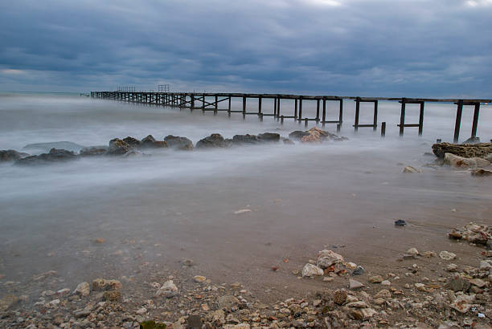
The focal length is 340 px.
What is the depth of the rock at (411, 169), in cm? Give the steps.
Edge pixels: (402, 171), (419, 171)
Actual span ≈ 36.0 cm
Span in the image = 419 - 402 = 17 px
Depth = focal length * actual span / span in the image = 340 * 36.0 / 17 = 720.0 cm
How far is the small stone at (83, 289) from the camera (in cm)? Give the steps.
Edge pixels: (73, 291), (90, 291)
Actual span ≈ 12.1 cm
Span in the image = 90 - 73 = 17 px
Depth = focal length * actual span / span in the image = 340 * 12.1 / 17 = 242.0 cm
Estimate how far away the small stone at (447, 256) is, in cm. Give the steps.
Edge pixels: (438, 254), (456, 257)
Actual span ≈ 14.9 cm
Span in the image = sqrt((456 - 438)^2 + (257 - 254)^2) = 18 px
Depth = focal length * actual span / span in the image = 340 * 14.9 / 18 = 281.4 cm
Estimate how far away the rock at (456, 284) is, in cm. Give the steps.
Edge pixels: (445, 284), (470, 285)
Actual span ≈ 16.5 cm
Span in the image = sqrt((470 - 445)^2 + (285 - 284)^2) = 25 px
Depth = focal length * actual span / span in the image = 340 * 16.5 / 25 = 224.4 cm
